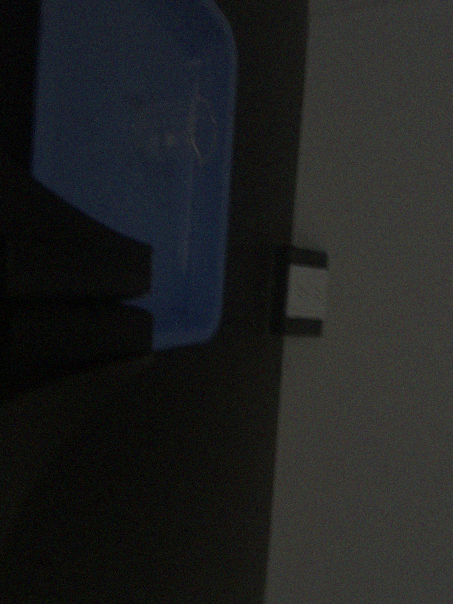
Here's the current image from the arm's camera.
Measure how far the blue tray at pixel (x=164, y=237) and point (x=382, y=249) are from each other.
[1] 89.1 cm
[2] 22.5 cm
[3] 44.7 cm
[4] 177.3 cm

3

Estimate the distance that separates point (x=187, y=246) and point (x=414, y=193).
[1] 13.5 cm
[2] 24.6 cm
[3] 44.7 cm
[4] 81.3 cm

3

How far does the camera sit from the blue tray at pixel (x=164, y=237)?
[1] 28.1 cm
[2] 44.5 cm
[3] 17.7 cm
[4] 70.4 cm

2

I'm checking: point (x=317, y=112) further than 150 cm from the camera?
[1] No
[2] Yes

1

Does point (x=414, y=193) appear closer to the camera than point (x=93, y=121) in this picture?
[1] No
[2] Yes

1

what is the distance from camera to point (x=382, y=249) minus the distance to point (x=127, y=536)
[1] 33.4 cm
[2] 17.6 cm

1

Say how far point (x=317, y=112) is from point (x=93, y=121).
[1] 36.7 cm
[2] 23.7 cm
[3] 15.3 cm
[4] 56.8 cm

4

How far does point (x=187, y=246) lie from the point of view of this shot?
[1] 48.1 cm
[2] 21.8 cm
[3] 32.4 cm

1

